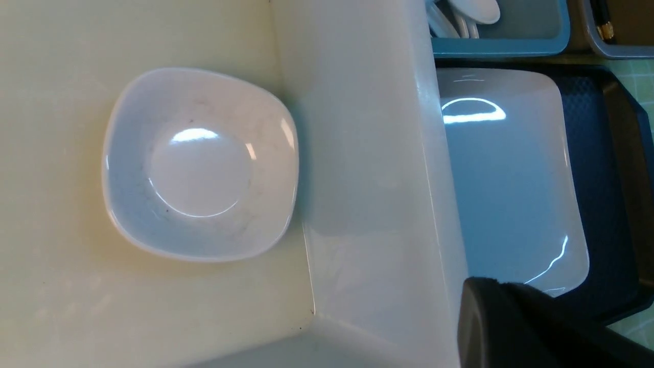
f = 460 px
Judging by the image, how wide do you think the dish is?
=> About 5.0 inches
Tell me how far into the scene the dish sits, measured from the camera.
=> About 12.8 inches
